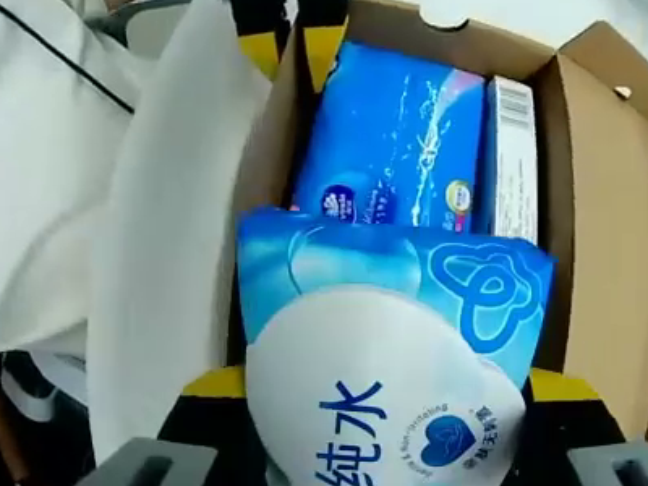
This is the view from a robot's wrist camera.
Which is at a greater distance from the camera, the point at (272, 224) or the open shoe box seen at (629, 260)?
My answer is the open shoe box seen at (629, 260).

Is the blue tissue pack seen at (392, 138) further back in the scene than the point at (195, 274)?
no

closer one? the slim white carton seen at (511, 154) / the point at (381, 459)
The point at (381, 459) is closest.

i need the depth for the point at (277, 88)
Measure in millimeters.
The camera is 151 mm from the point at (277, 88).

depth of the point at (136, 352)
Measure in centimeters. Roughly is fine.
About 22 cm.

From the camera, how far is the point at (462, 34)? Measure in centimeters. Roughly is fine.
Looks like 16 cm.

